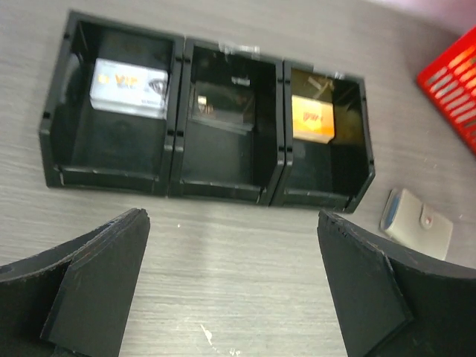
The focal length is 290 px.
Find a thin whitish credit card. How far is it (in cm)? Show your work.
Pixel: (124, 88)
Opposite edges: (126, 113), (133, 65)
Apparent span = sqrt((133 - 126)^2 + (113 - 65)^2) = 49 px
Real span: about 5.8 cm
Depth = focal length * real span / apparent span = 290 * 5.8 / 49 = 34.3 cm
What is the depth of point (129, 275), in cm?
12.1
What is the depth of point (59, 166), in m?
0.291
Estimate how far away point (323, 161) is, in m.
0.424
